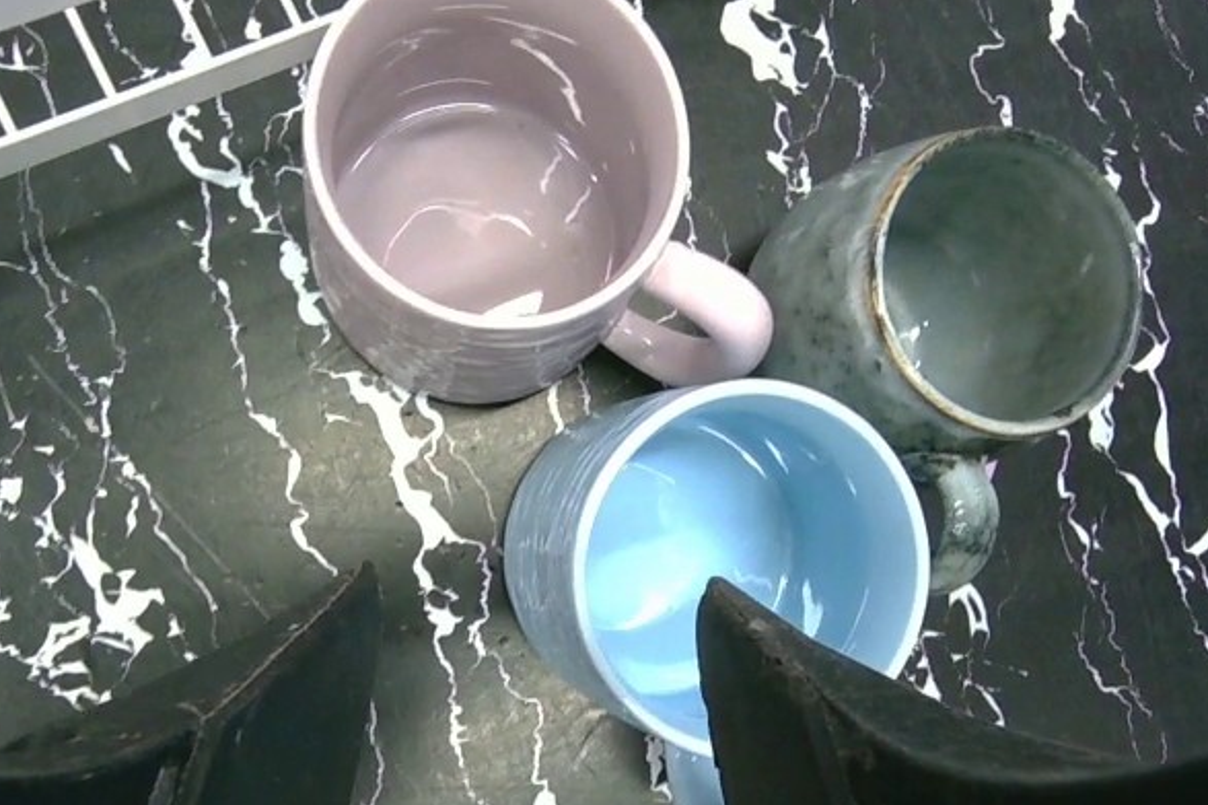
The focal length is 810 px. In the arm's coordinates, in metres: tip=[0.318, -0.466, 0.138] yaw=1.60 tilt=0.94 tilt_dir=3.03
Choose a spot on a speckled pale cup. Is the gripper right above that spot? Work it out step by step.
Speckled pale cup: pixel (951, 287)
Where the gripper would land: (472, 566)
Gap right in the picture ≈ 0.153 m
Gap up in the picture ≈ 0.092 m
Picture right, in the arm's axes = (cos(yaw), sin(yaw)) = (cos(1.60), sin(1.60)) = (-0.029, 1.000)
Picture up, in the arm's axes = (-sin(yaw), cos(yaw)) = (-1.000, -0.029)
Move = gap right · picture right + gap up · picture up = 0.153 · (-0.029, 1.000) + 0.092 · (-1.000, -0.029) = (-0.096, 0.150) m
New position = tip + move = (0.318, -0.466) + (-0.096, 0.150) = (0.222, -0.316) m
Distance to move = √((-0.096)² + 0.150²) = 0.178 m
Lined up (within 0.02 m)? 0.178 ≥ 0.02, so no
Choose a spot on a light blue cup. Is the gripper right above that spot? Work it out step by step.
Light blue cup: pixel (758, 484)
Where the gripper would land: (472, 566)
Gap right in the picture ≈ 0.094 m
Gap up in the picture ≈ 0.027 m
Picture right, in the arm's axes = (cos(yaw), sin(yaw)) = (cos(1.60), sin(1.60)) = (-0.029, 1.000)
Picture up, in the arm's axes = (-sin(yaw), cos(yaw)) = (-1.000, -0.029)
Move = gap right · picture right + gap up · picture up = 0.094 · (-0.029, 1.000) + 0.027 · (-1.000, -0.029) = (-0.030, 0.093) m
New position = tip + move = (0.318, -0.466) + (-0.030, 0.093) = (0.288, -0.373) m
Distance to move = √((-0.030)² + 0.093²) = 0.098 m
Lined up (within 0.02 m)? 0.098 ≥ 0.02, so no
